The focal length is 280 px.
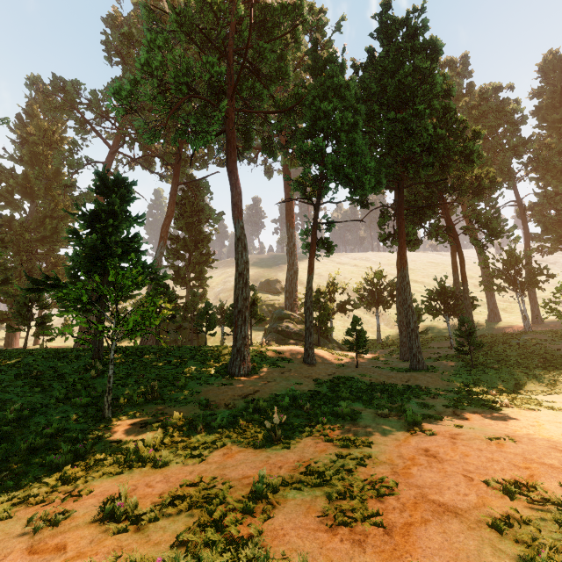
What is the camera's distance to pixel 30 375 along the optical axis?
1348cm

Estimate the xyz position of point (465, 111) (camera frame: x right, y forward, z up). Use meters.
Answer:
(23.80, 36.19, 21.77)

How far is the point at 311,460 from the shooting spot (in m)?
6.58

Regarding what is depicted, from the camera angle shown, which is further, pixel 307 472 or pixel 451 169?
pixel 451 169

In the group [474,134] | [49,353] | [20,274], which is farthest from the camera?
[20,274]

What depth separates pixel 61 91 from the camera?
117 ft

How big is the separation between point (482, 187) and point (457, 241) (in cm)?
495

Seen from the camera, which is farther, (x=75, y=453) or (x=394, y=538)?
(x=75, y=453)

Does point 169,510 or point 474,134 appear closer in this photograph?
point 169,510

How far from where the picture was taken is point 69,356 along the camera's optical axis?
15773mm

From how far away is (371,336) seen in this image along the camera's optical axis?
3872cm

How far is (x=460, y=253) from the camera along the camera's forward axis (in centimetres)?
2595

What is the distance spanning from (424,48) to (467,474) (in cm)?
2693

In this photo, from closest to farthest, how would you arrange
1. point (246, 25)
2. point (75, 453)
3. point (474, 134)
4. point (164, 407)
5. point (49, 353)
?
point (75, 453) → point (164, 407) → point (49, 353) → point (246, 25) → point (474, 134)

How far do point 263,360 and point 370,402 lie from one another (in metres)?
7.86

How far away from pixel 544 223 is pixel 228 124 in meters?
35.8

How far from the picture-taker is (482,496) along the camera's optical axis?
4.70 meters

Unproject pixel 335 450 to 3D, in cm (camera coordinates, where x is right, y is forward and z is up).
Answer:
(143, 730, -439)

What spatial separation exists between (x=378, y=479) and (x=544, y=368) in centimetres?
2022

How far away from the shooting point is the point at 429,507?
4.53 meters

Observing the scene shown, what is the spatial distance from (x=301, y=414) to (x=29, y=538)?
7.56 m

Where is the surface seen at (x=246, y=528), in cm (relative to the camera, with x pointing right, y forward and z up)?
(-53, 427, -376)

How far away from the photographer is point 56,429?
28.4ft
